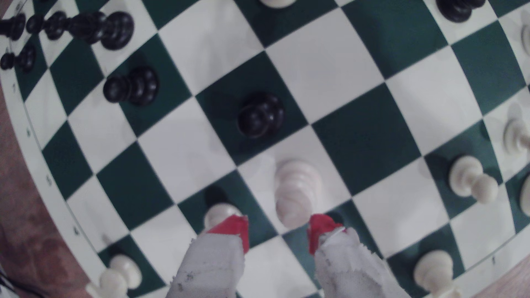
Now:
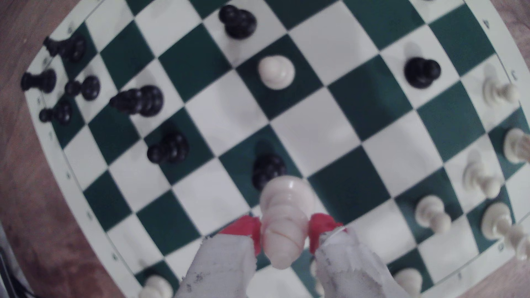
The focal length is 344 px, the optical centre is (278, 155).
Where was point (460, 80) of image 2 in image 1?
[498, 21]
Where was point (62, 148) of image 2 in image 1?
[24, 101]
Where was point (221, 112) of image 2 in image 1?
[203, 39]
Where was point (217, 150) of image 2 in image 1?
[195, 87]
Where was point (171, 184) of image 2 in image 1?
[137, 134]
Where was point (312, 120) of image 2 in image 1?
[321, 48]
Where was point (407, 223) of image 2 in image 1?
[439, 191]
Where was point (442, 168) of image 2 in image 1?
[481, 122]
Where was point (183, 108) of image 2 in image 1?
[155, 36]
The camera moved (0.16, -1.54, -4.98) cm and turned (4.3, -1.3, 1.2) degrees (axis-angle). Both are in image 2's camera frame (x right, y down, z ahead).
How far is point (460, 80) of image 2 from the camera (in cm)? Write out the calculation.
Same point in image 1: (498, 21)
Lens distortion: too large to triangulate
Estimated depth ≈ 17.2 cm
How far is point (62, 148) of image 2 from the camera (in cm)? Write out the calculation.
Same point in image 1: (24, 101)
Lens distortion: too large to triangulate
Estimated depth ≈ 21.6 cm
